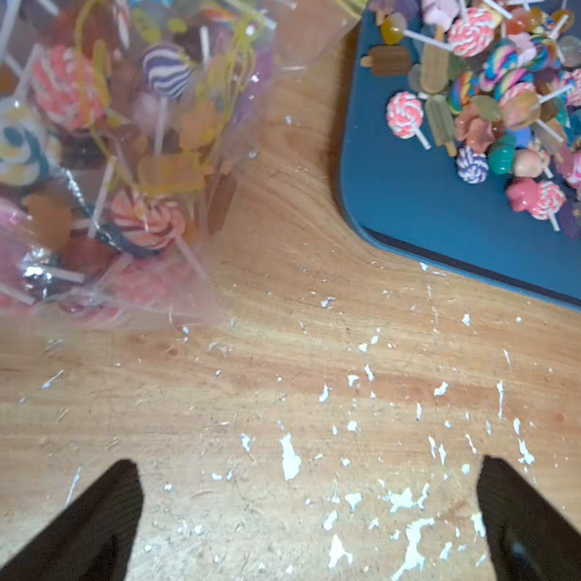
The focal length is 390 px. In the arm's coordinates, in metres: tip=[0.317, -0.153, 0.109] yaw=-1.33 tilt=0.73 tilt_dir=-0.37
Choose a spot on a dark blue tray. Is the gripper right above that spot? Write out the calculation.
Dark blue tray: pixel (436, 208)
Where the gripper would land: (210, 396)
Offset right in the picture ≈ 0.136 m
Offset up in the picture ≈ 0.094 m
Picture right, in the arm's axes = (cos(yaw), sin(yaw)) = (cos(-1.33), sin(-1.33)) = (0.238, -0.971)
Picture up, in the arm's axes = (-sin(yaw), cos(yaw)) = (0.971, 0.238)
Move = offset right × picture right + offset up × picture up = 0.136 × (0.238, -0.971) + 0.094 × (0.971, 0.238) = (0.124, -0.110) m
Goal = tip + move = (0.317, -0.153) + (0.124, -0.110) = (0.441, -0.263) m
Distance to move = √(0.124² + (-0.110)²) = 0.166 m
Lined up (within 0.02 m)? 0.166 ≥ 0.02, so no
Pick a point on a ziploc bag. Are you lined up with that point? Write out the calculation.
Ziploc bag: pixel (11, 129)
Where the gripper would land: (210, 396)
Offset right in the picture ≈ -0.075 m
Offset up in the picture ≈ 0.093 m
Picture right, in the arm's axes = (cos(yaw), sin(yaw)) = (cos(-1.33), sin(-1.33)) = (0.238, -0.971)
Picture up, in the arm's axes = (-sin(yaw), cos(yaw)) = (0.971, 0.238)
Move = offset right × picture right + offset up × picture up = -0.075 × (0.238, -0.971) + 0.093 × (0.971, 0.238) = (0.072, 0.095) m
Goal = tip + move = (0.317, -0.153) + (0.072, 0.095) = (0.389, -0.058) m
Distance to move = √(0.072² + 0.095²) = 0.119 m
Lined up (within 0.02 m)? 0.119 ≥ 0.02, so no
